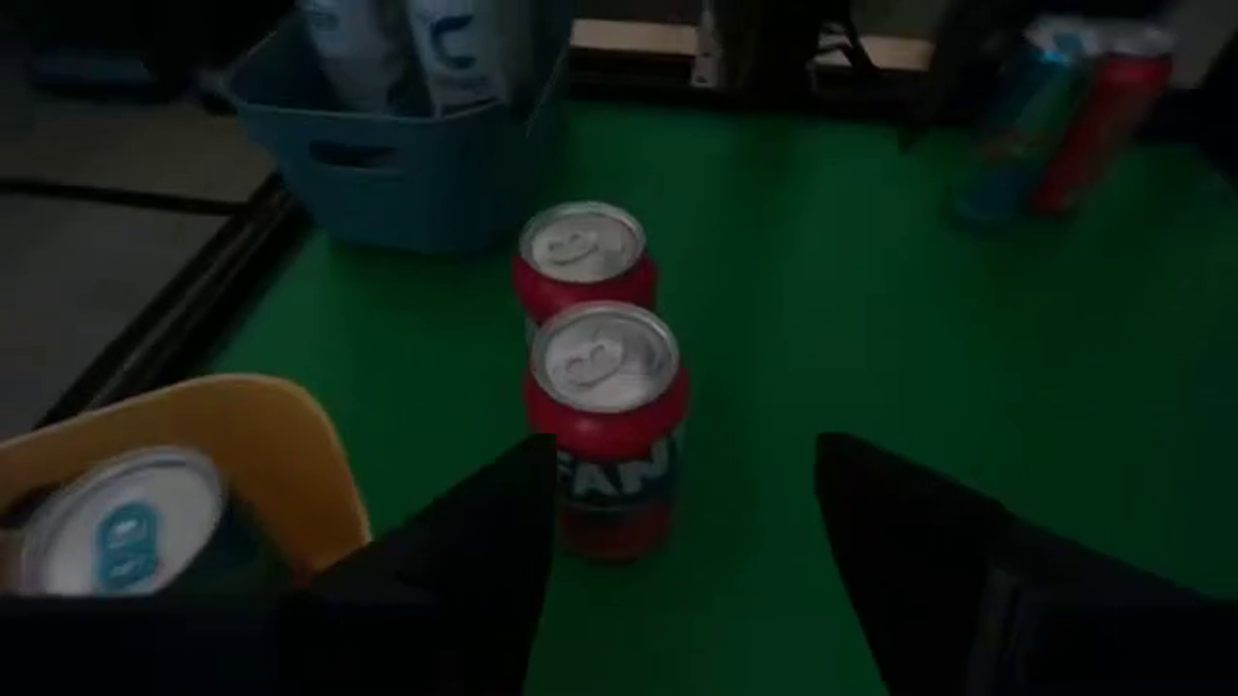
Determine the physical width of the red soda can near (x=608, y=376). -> Around 5.5 cm
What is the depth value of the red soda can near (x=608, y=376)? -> Around 23.0 cm
